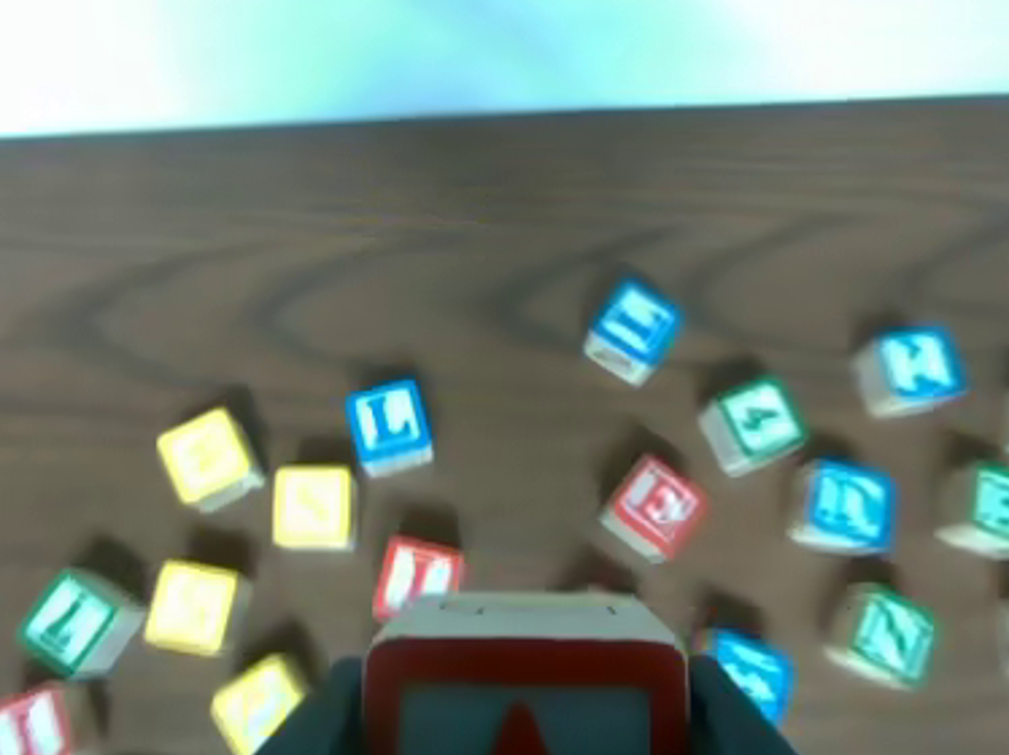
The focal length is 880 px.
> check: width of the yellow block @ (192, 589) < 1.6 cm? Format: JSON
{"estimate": false}
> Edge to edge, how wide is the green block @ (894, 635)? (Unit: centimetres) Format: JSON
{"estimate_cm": 3.2}
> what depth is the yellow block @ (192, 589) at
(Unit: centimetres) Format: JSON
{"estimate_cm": 34.4}
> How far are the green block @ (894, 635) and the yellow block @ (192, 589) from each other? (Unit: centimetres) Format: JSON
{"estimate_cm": 28.0}
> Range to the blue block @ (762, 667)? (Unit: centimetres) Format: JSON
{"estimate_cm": 34.4}
